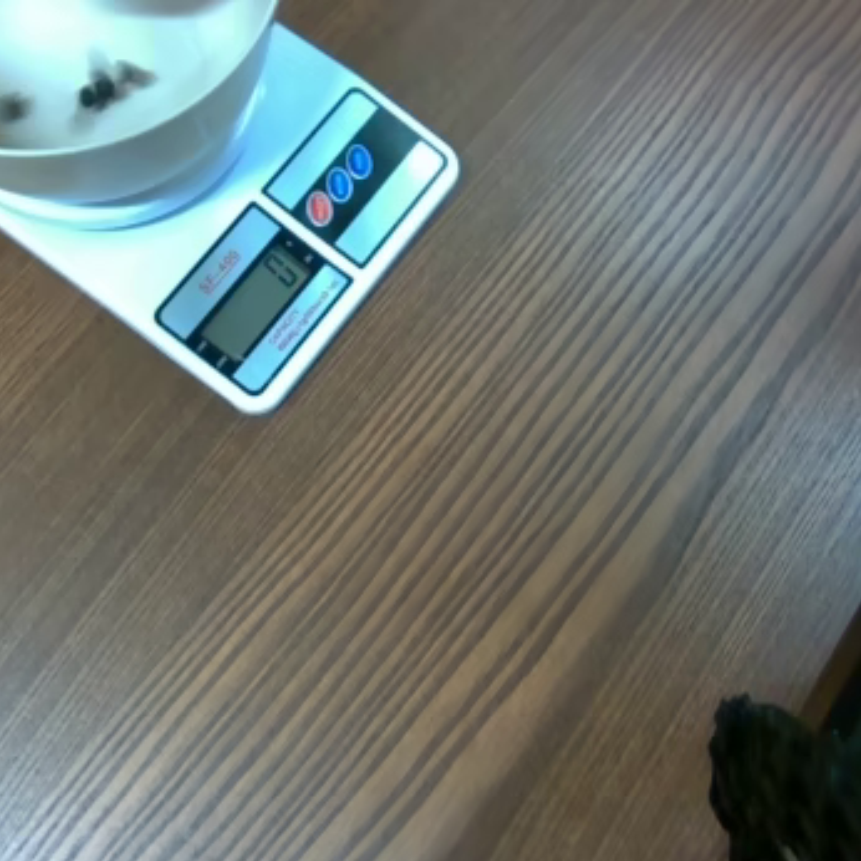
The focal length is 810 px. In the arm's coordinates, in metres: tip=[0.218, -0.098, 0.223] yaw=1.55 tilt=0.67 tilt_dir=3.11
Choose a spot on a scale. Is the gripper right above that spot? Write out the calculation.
Scale: pixel (235, 260)
Spot straight below the gripper: (349, 659)
Error right in the image ≈ -0.049 m
Error up in the image ≈ 0.162 m
Image right, in the arm's axes = (cos(yaw), sin(yaw)) = (cos(1.55), sin(1.55)) = (0.021, 1.000)
Image up, in the arm's axes = (-sin(yaw), cos(yaw)) = (-1.000, 0.021)
Move = error right * image right + error up * image up = -0.049 * (0.021, 1.000) + 0.162 * (-1.000, 0.021) = (-0.163, -0.046) m
Goal = tip + move = (0.218, -0.098) + (-0.163, -0.046) = (0.055, -0.144) m
Distance to move = sqrt((-0.163)^2 + (-0.046)^2) = 0.169 m
Lined up (within 0.02 m)? 0.169 >= 0.02, so no
